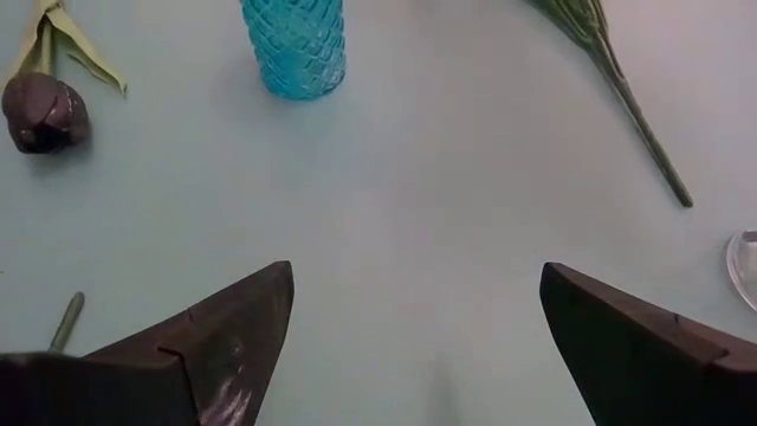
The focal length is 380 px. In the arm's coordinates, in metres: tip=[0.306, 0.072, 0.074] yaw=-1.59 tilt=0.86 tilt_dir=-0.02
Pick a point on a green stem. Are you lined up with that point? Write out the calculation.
Green stem: at (603, 55)
Going straight down, the gripper lands at: (407, 335)
Gap right in the image ≈ 0.141 m
Gap up in the image ≈ 0.187 m
Image right, in the arm's axes = (cos(yaw), sin(yaw)) = (cos(-1.59), sin(-1.59)) = (-0.019, -1.000)
Image up, in the arm's axes = (-sin(yaw), cos(yaw)) = (1.000, -0.019)
Move = gap right · image right + gap up · image up = 0.141 · (-0.019, -1.000) + 0.187 · (1.000, -0.019) = (0.184, -0.145) m
New position = tip + move = (0.306, 0.072) + (0.184, -0.145) = (0.490, -0.073) m
Distance to move = √(0.184² + (-0.145)²) = 0.234 m
Lined up (within 0.02 m)? 0.234 ≥ 0.02, so no
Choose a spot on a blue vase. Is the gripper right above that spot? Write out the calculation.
Blue vase: at (296, 27)
Going straight down, the gripper lands at: (407, 335)
Gap right in the image ≈ -0.055 m
Gap up in the image ≈ 0.139 m
Image right, in the arm's axes = (cos(yaw), sin(yaw)) = (cos(-1.59), sin(-1.59)) = (-0.019, -1.000)
Image up, in the arm's axes = (-sin(yaw), cos(yaw)) = (1.000, -0.019)
Move = gap right · image right + gap up · image up = -0.055 · (-0.019, -1.000) + 0.139 · (1.000, -0.019) = (0.140, 0.052) m
New position = tip + move = (0.306, 0.072) + (0.140, 0.052) = (0.446, 0.124) m
Distance to move = √(0.140² + 0.052²) = 0.149 m
Lined up (within 0.02 m)? 0.149 ≥ 0.02, so no
